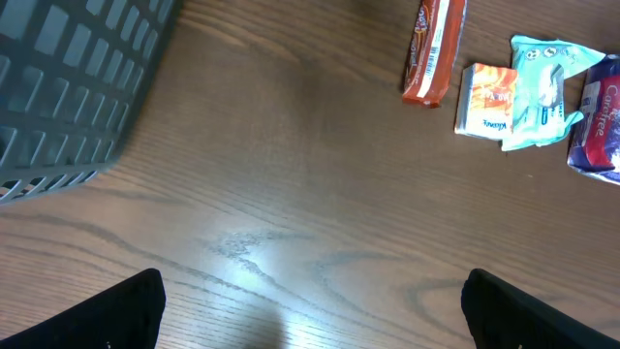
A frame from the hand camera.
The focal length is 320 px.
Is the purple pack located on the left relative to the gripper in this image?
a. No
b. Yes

a

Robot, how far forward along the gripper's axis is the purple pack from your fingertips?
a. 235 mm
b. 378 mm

a

